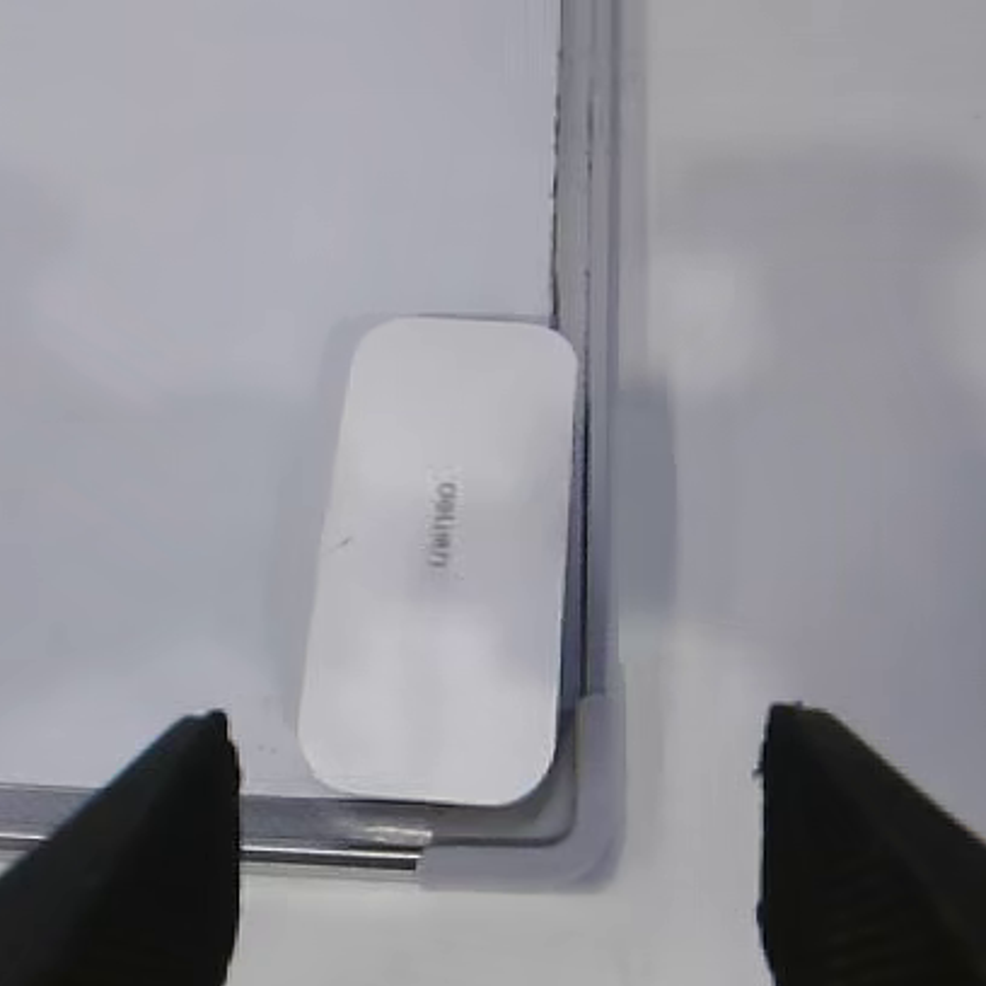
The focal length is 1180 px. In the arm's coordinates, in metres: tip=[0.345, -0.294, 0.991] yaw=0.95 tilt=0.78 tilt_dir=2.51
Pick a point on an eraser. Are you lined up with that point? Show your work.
Eraser: at (436, 557)
Going straight down, the gripper lands at: (477, 896)
Gap right in the picture ≈ -0.010 m
Gap up in the picture ≈ 0.078 m
Picture right, in the arm's axes = (cos(yaw), sin(yaw)) = (cos(0.95), sin(0.95)) = (0.582, 0.813)
Picture up, in the arm's axes = (-sin(yaw), cos(yaw)) = (-0.813, 0.582)
Move = gap right × picture right + gap up × picture up = -0.010 × (0.582, 0.813) + 0.078 × (-0.813, 0.582) = (-0.069, 0.037) m
New position = tip + move = (0.345, -0.294) + (-0.069, 0.037) = (0.276, -0.257) m
Length of the move = √((-0.069)² + 0.037²) = 0.078 m
Lined up (within 0.02 m)? 0.078 ≥ 0.02, so no
